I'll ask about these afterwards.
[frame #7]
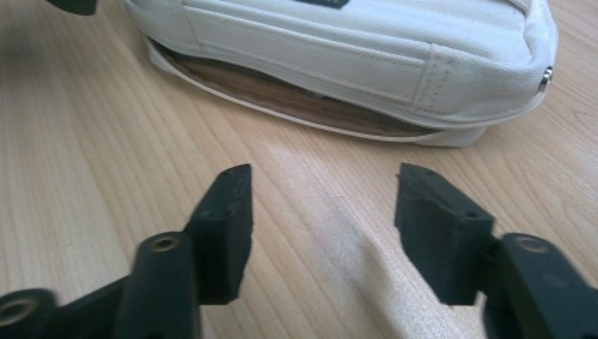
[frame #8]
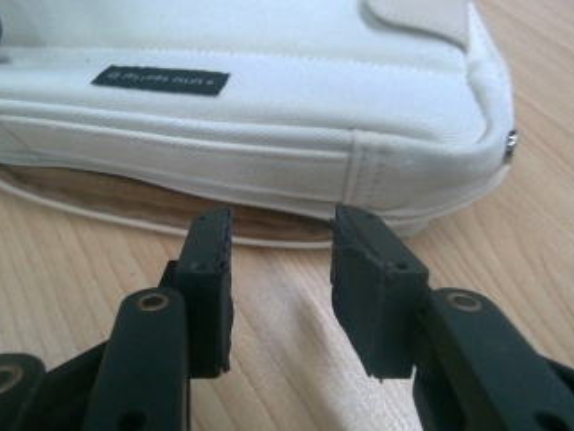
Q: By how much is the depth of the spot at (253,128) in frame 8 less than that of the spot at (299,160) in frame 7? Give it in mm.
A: 40 millimeters
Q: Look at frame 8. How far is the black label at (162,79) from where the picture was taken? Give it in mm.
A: 124 millimeters
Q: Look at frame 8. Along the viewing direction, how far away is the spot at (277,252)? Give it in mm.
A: 145 millimeters
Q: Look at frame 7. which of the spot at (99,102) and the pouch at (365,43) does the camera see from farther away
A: The spot at (99,102)
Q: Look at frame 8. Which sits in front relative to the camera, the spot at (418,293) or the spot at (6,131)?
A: The spot at (418,293)
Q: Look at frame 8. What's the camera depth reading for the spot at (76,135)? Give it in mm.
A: 123 millimeters
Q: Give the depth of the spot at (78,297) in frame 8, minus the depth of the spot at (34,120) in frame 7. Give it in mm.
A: -47 millimeters
